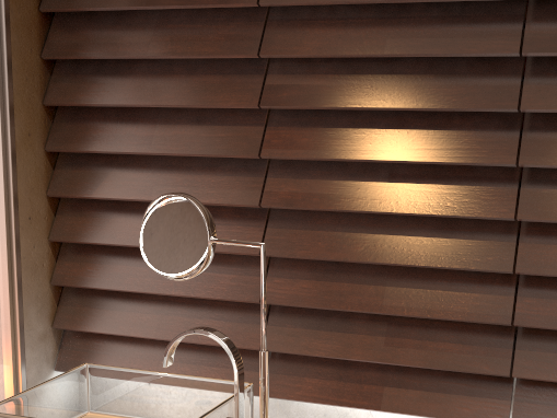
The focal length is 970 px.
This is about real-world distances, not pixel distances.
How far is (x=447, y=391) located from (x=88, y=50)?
6.42ft

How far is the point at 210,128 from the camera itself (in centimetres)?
384

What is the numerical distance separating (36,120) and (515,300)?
206cm

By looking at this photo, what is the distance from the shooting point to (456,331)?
355cm

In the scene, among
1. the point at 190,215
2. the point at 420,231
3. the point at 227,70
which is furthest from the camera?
the point at 227,70

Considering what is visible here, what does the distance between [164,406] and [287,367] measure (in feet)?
5.86

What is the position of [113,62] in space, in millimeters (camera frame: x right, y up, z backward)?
(-673, 597, -4034)

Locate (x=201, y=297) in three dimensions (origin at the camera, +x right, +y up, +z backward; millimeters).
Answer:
(-303, -351, -3886)

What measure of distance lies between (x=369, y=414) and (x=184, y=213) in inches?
81.0

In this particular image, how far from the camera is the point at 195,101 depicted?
3802 mm

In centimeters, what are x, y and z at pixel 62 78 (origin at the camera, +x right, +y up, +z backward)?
(-89, 54, -410)

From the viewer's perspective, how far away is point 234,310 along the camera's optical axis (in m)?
3.92

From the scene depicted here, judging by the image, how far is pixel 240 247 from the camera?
12.5ft

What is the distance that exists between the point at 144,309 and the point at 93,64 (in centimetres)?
103

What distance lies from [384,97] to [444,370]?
1.02 metres

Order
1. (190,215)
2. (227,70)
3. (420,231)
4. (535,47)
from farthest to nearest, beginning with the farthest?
1. (227,70)
2. (420,231)
3. (535,47)
4. (190,215)

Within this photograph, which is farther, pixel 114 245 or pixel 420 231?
pixel 114 245

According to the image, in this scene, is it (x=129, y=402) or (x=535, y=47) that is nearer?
(x=129, y=402)

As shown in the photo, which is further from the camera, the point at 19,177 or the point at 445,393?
the point at 19,177

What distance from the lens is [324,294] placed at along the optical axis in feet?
12.1

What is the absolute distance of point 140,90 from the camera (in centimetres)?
392

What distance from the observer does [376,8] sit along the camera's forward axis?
3.55 m

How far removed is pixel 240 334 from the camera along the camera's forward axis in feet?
12.7
